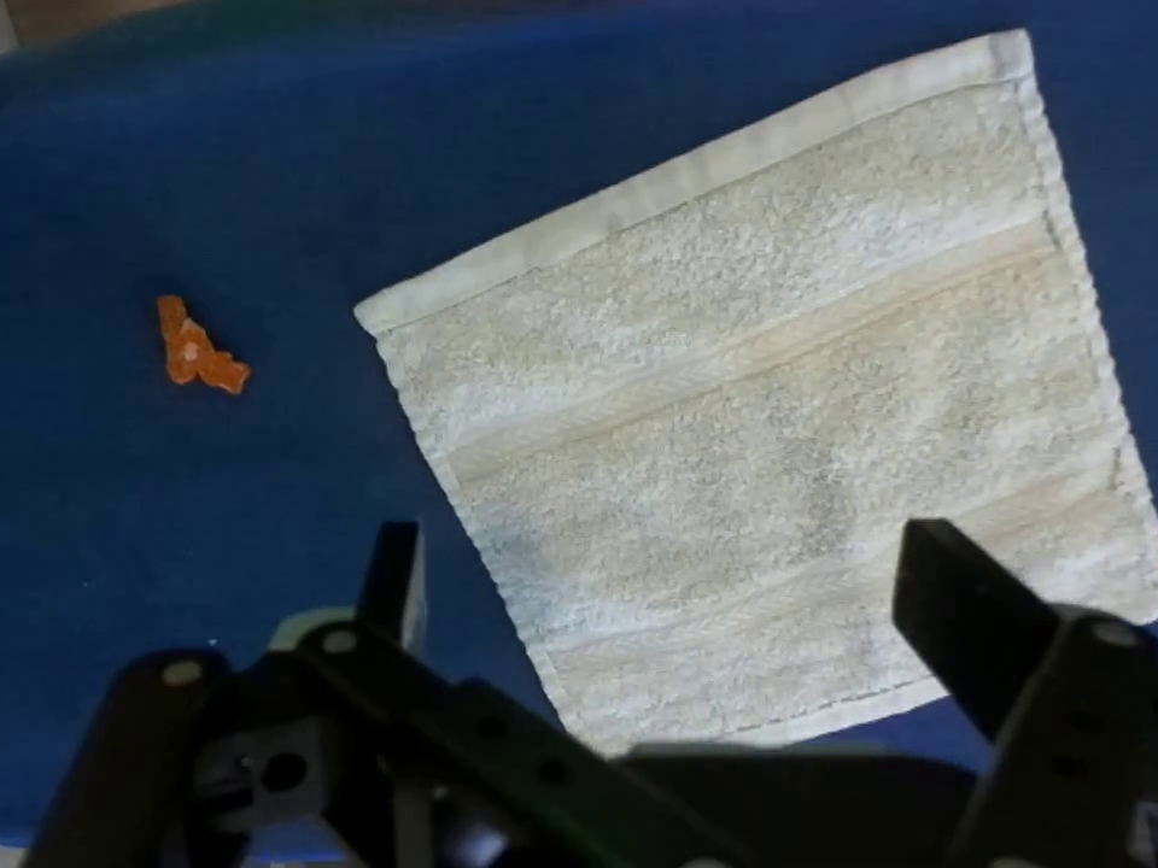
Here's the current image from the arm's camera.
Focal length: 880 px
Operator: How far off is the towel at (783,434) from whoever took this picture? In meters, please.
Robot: The distance between the lens and the towel at (783,434) is 0.322 meters.
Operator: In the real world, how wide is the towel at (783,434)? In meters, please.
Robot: The true width of the towel at (783,434) is 0.234 meters.
